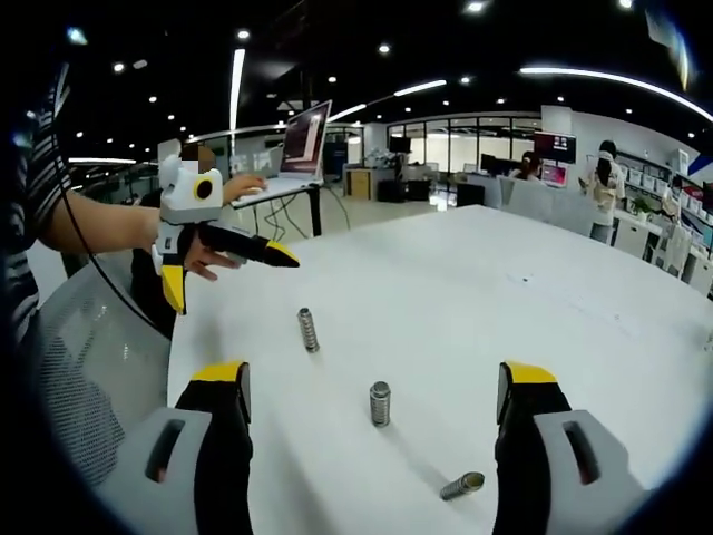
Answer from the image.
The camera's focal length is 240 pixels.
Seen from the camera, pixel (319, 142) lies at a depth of 60 centimetres.
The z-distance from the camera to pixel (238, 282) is 43 centimetres.
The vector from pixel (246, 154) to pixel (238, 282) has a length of 543 centimetres.
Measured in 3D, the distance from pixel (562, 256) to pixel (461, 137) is 538 centimetres.
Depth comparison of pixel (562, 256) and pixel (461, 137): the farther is pixel (461, 137).
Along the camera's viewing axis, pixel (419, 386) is 21 centimetres out.
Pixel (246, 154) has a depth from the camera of 452 centimetres.
